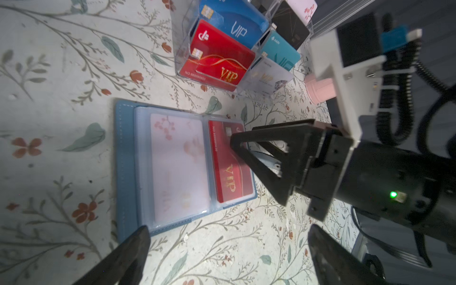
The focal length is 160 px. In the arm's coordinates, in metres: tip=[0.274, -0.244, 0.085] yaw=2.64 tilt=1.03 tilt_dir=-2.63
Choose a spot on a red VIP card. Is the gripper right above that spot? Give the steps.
Red VIP card: pixel (227, 173)
Where the gripper would land: (173, 225)
Offset right in the picture ≈ 0.052 m
Offset up in the picture ≈ 0.048 m
Picture right, in the arm's axes = (cos(yaw), sin(yaw)) = (cos(2.64), sin(2.64)) = (-0.877, 0.481)
Picture up, in the arm's axes = (-sin(yaw), cos(yaw)) = (-0.481, -0.877)
Move = offset right × picture right + offset up × picture up = 0.052 × (-0.877, 0.481) + 0.048 × (-0.481, -0.877) = (-0.069, -0.017) m
Target = tip + move = (0.274, -0.244) + (-0.069, -0.017) = (0.205, -0.261) m
Distance to move = √((-0.069)² + (-0.017)²) = 0.071 m
Lined up (within 0.02 m)? 0.071 ≥ 0.02, so no
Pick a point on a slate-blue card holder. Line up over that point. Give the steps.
Slate-blue card holder: pixel (126, 160)
Where the gripper would land: (173, 225)
Offset right in the picture ≈ -0.047 m
Offset up in the picture ≈ 0.047 m
Picture right, in the arm's axes = (cos(yaw), sin(yaw)) = (cos(2.64), sin(2.64)) = (-0.877, 0.481)
Picture up, in the arm's axes = (-sin(yaw), cos(yaw)) = (-0.481, -0.877)
Move = offset right × picture right + offset up × picture up = -0.047 × (-0.877, 0.481) + 0.047 × (-0.481, -0.877) = (0.019, -0.064) m
Target = tip + move = (0.274, -0.244) + (0.019, -0.064) = (0.293, -0.308) m
Distance to move = √(0.019² + (-0.064)²) = 0.067 m
Lined up already (within 0.02 m)? 0.067 ≥ 0.02, so no
